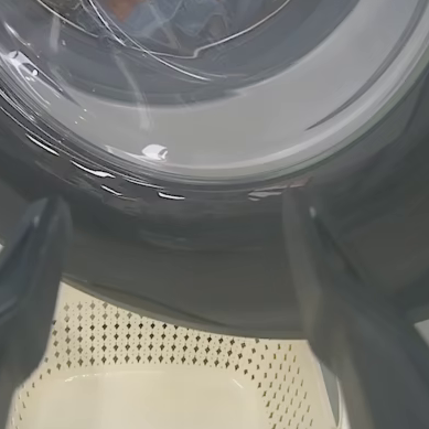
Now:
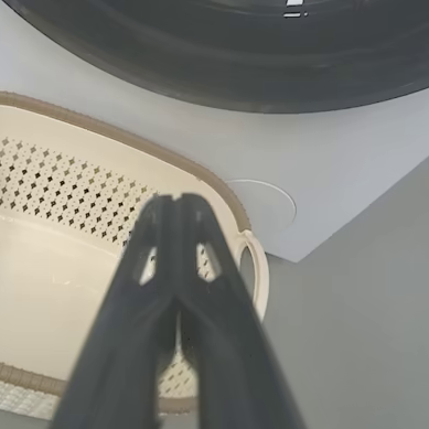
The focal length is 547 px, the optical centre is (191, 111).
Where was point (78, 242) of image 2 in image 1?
[166, 376]
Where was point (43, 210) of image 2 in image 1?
[120, 356]
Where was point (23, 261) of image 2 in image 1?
[121, 414]
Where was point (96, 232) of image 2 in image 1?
[179, 361]
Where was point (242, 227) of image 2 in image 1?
hidden
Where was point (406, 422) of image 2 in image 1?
out of view
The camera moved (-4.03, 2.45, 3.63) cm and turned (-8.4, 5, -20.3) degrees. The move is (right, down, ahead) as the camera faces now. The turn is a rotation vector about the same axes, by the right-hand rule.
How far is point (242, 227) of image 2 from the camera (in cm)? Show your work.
Same point in image 1: hidden, so can't triangulate
Depth ≈ 47.2 cm
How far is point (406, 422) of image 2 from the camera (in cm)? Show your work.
Same point in image 1: out of view, so can't triangulate
Depth ≈ 55.3 cm
